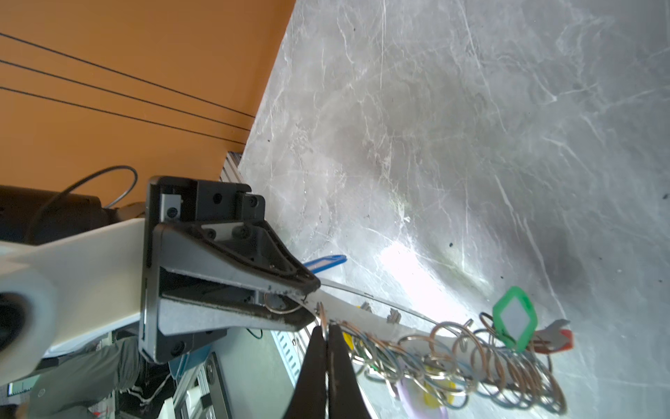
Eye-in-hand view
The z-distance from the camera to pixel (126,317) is 5in.
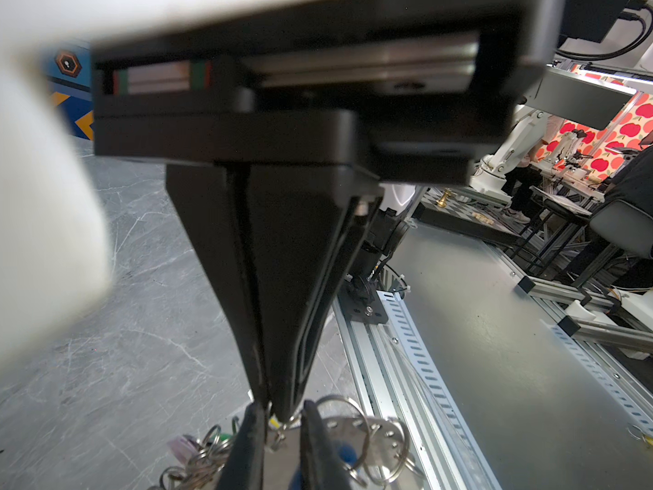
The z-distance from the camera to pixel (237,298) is 3in.
